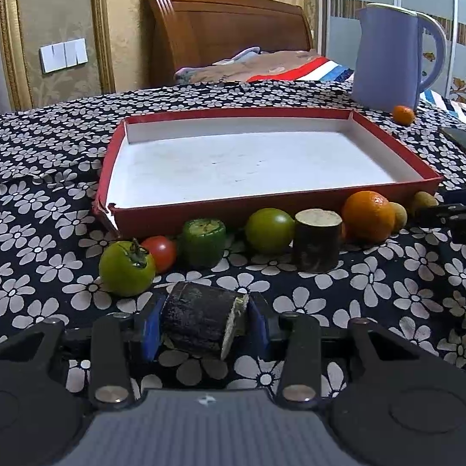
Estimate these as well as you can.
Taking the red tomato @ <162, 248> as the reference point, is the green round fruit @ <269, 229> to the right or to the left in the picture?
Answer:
Right
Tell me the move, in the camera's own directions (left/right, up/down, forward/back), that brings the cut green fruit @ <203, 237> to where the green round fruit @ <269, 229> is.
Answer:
4.5 cm right, 0.5 cm up, 0.2 cm forward
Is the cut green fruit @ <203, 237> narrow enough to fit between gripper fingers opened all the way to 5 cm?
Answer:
Yes
